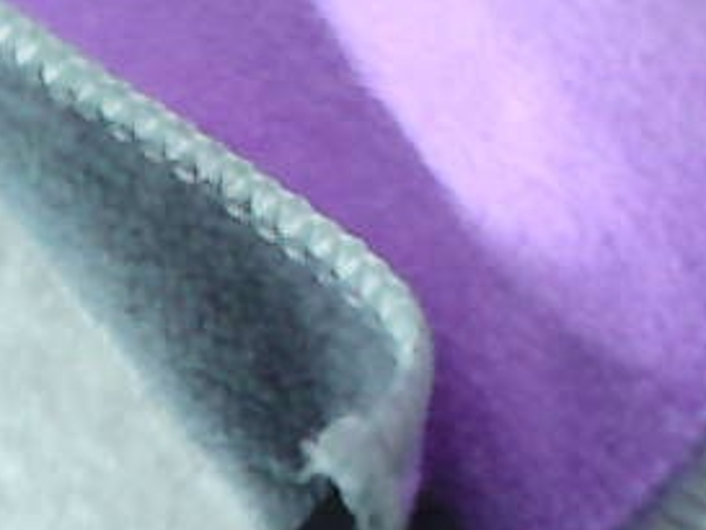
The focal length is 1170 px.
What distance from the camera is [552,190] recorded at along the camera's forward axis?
124 millimetres

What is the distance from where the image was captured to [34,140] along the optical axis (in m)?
0.15

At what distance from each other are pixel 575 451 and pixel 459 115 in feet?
0.13

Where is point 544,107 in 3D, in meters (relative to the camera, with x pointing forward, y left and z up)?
(0.126, -0.021, 0.017)

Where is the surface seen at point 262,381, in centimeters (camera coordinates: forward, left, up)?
(14.3, 1.1, -1.4)

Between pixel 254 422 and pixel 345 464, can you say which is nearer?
pixel 345 464

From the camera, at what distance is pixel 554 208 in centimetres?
12.3

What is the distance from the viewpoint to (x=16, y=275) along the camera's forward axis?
0.23 m

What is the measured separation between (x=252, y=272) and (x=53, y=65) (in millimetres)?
34

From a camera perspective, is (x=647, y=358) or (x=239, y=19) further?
(x=239, y=19)

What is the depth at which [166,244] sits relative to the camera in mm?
140

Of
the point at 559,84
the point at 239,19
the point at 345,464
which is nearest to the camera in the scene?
the point at 345,464

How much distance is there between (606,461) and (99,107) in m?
0.07

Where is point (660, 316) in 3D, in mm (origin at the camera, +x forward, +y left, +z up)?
(116, -31, -5)

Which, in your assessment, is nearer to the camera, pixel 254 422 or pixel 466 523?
pixel 466 523

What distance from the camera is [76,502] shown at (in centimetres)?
23.7

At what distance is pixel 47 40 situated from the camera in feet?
0.45

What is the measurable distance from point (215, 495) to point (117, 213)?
0.08 m

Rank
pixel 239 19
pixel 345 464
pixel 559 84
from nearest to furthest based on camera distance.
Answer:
1. pixel 345 464
2. pixel 559 84
3. pixel 239 19

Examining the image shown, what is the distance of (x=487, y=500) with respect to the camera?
4.77 inches

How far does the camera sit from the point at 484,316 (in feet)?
0.41

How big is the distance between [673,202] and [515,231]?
0.055 ft

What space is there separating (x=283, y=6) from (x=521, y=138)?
1.48 inches
